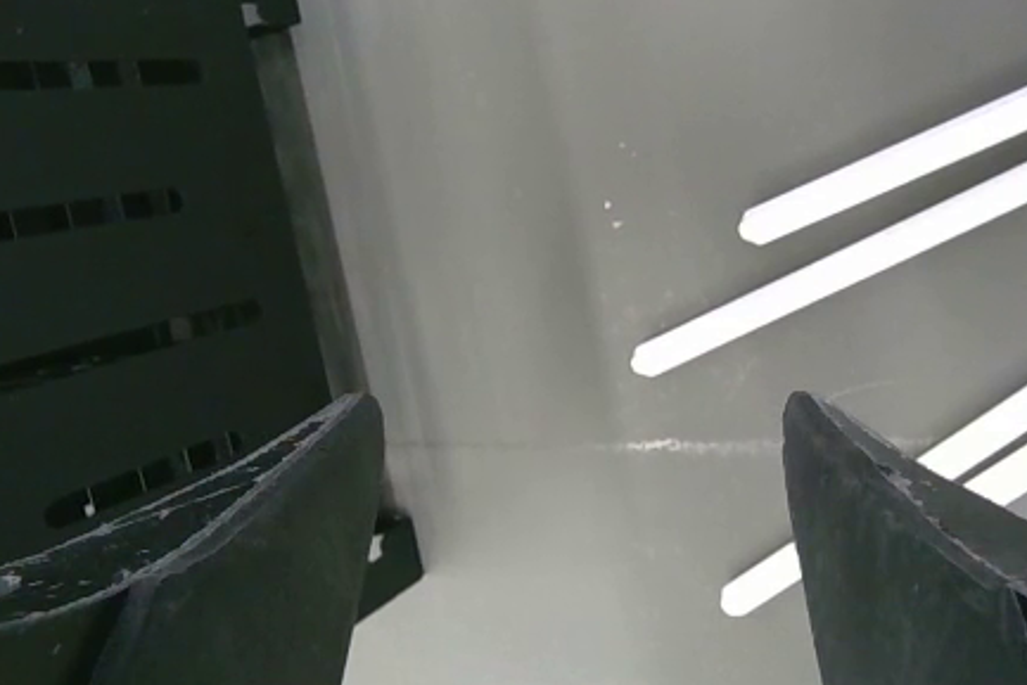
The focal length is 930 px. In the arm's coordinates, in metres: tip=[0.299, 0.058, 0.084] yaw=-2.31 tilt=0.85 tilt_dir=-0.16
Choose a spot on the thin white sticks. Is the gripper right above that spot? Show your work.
Thin white sticks: at (985, 205)
Where the gripper would land: (752, 327)
Gap right in the picture ≈ 0.047 m
Gap up in the picture ≈ 0.030 m
Picture right, in the arm's axes = (cos(yaw), sin(yaw)) = (cos(-2.31), sin(-2.31)) = (-0.674, -0.739)
Picture up, in the arm's axes = (-sin(yaw), cos(yaw)) = (0.739, -0.674)
Move = gap right × picture right + gap up × picture up = 0.047 × (-0.674, -0.739) + 0.030 × (0.739, -0.674) = (-0.010, -0.055) m
Goal = tip + move = (0.299, 0.058) + (-0.010, -0.055) = (0.289, 0.003) m
Length of the move = √((-0.010)² + (-0.055)²) = 0.056 m
Lined up (within 0.02 m)? 0.056 ≥ 0.02, so no
